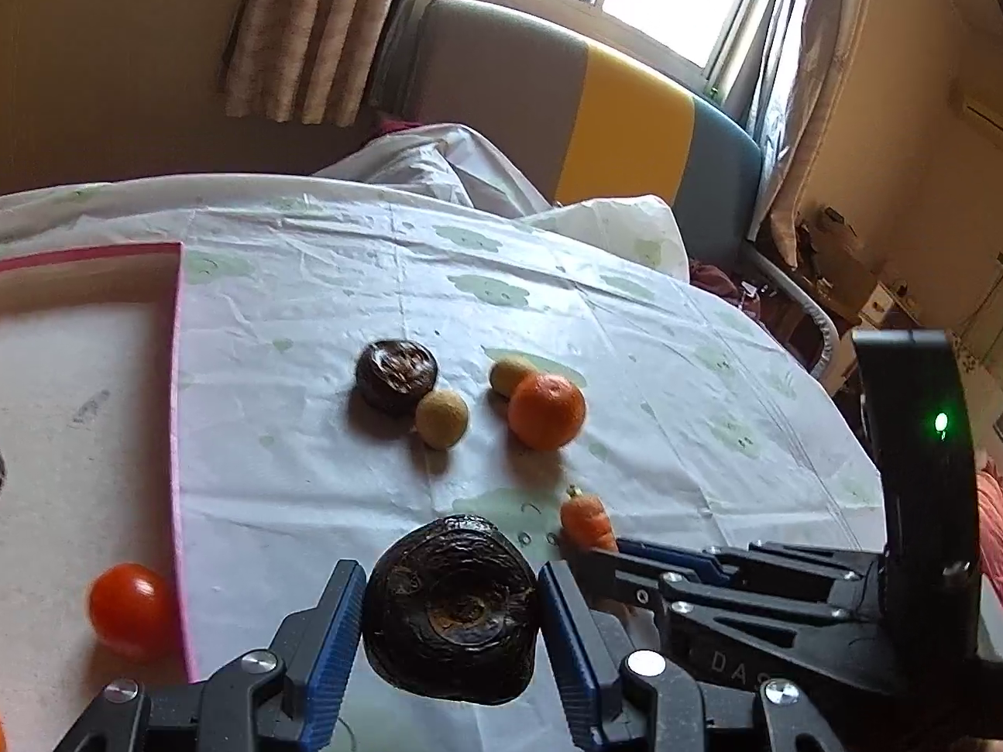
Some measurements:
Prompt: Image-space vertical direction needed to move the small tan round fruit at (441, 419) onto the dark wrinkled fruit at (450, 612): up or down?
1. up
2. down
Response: 2

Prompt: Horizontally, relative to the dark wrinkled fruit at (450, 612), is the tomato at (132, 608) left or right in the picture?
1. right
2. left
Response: 2

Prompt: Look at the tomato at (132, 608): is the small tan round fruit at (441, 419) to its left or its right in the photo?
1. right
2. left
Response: 1

